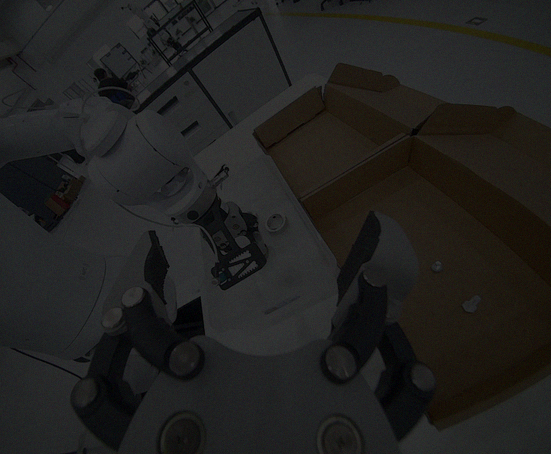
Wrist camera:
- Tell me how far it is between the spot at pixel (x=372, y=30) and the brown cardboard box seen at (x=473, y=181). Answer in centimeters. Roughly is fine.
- 278 centimetres
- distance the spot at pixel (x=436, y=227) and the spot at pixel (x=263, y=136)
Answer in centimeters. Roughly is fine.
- 46 centimetres
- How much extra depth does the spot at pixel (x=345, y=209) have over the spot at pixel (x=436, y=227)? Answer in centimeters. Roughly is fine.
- 9 centimetres
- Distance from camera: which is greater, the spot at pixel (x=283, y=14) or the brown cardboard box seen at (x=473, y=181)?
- The spot at pixel (x=283, y=14)
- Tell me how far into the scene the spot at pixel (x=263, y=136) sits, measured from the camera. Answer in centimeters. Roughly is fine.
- 59 centimetres
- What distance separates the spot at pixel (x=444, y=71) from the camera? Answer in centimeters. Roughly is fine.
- 132 centimetres
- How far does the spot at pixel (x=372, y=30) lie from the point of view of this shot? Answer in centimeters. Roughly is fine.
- 204 centimetres
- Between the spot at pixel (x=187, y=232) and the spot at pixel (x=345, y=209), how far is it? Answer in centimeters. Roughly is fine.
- 161 centimetres
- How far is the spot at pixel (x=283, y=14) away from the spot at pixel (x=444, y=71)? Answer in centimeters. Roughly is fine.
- 404 centimetres
